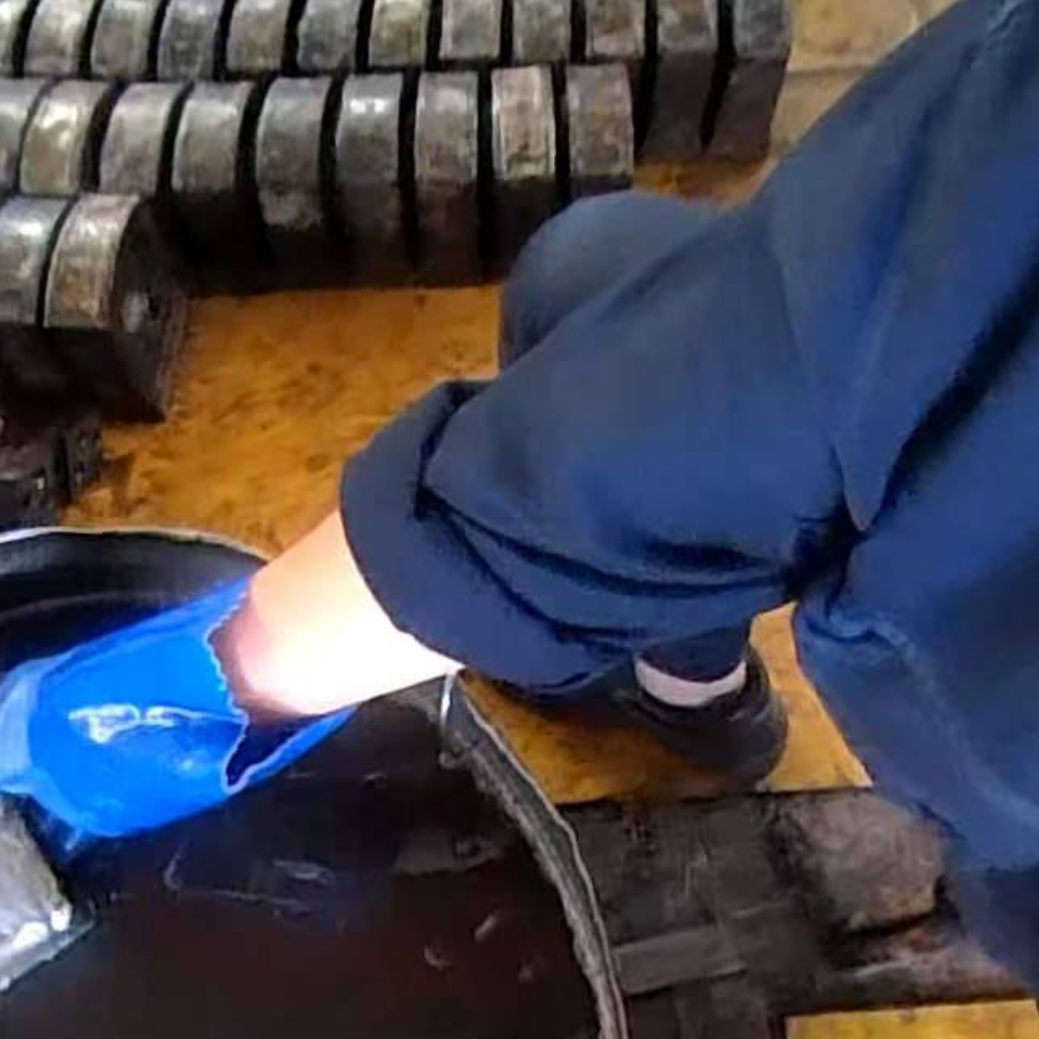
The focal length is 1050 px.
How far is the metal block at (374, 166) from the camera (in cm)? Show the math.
Endpoints: (369, 75), (372, 281)
True span: about 21.5 cm
Span in pixels = sqrt((372 - 369)^2 + (281 - 75)^2) = 206 px
Distance from the camera = focal length * true span / span in pixels = 1050 * 21.5 / 206 = 109.6 cm
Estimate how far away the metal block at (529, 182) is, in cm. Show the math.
Endpoints: (500, 68), (505, 272)
True span: about 21.0 cm
Span in pixels = sqrt((505 - 500)^2 + (272 - 68)^2) = 204 px
Distance from the camera = focal length * true span / span in pixels = 1050 * 21.0 / 204 = 108.1 cm
